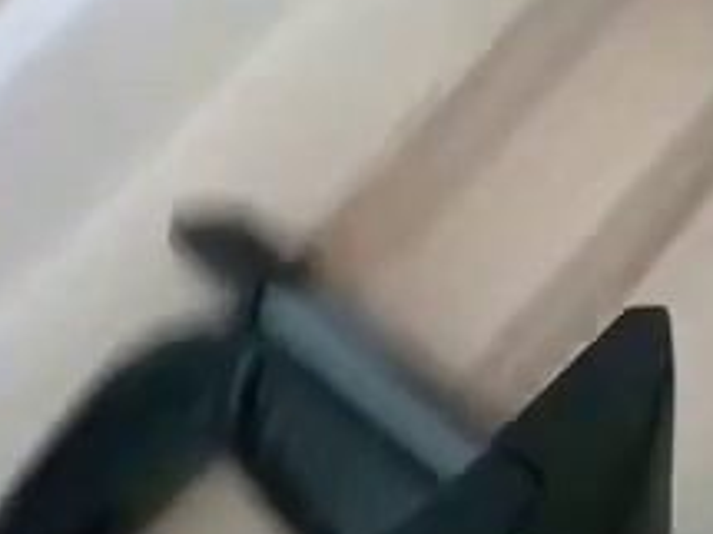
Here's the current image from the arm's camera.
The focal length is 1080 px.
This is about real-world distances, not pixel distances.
Operator: Tell me the distance between the spot at pixel (482,140) and the spot at pixel (157,203).
Robot: 7.3 centimetres
Operator: Camera distance of the spot at pixel (320,366)?
Robot: 19.7 centimetres
Operator: What distance is the spot at pixel (482,140) from the camera at?
Robot: 22.1 centimetres
Operator: distance between the spot at pixel (379,124) and the spot at pixel (320,366)?
Robot: 6.0 centimetres
Operator: how far away is the spot at pixel (266,34) from the spot at pixel (44,389)
Robot: 8.9 centimetres
